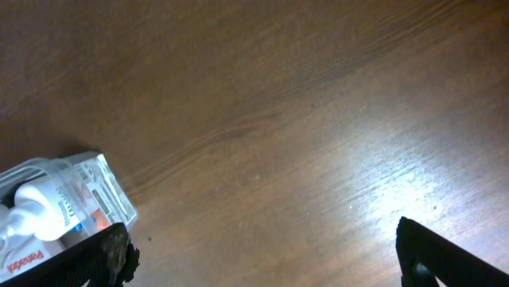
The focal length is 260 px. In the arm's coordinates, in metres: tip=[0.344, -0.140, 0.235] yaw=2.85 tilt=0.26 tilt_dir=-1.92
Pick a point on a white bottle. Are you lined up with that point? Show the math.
White bottle: at (41, 216)
Going straight down, the gripper lands at: (250, 138)
Gap right in the image: about -0.199 m
Gap up in the image: about -0.060 m
Image right, in the arm's axes = (cos(yaw), sin(yaw)) = (cos(2.85), sin(2.85)) = (-0.958, 0.287)
Image up, in the arm's axes = (-sin(yaw), cos(yaw)) = (-0.287, -0.958)
Move = gap right * image right + gap up * image up = -0.199 * (-0.958, 0.287) + (-0.060) * (-0.287, -0.958) = (0.208, 0.000) m
Target = tip + move = (0.344, -0.140) + (0.208, 0.000) = (0.552, -0.140) m
Distance to move = sqrt(0.208^2 + 0.000^2) = 0.208 m
Lined up (within 0.02 m)? 0.208 >= 0.02, so no
